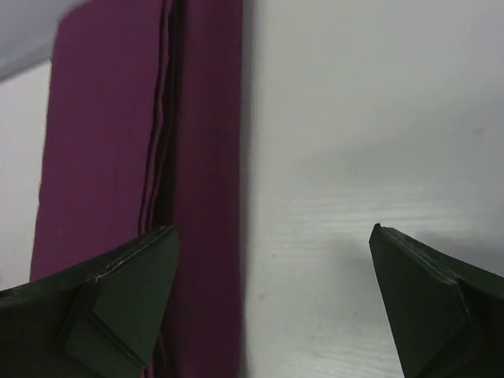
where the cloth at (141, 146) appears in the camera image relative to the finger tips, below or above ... above
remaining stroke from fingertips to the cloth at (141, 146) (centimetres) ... 9.9
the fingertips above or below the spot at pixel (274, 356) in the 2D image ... above
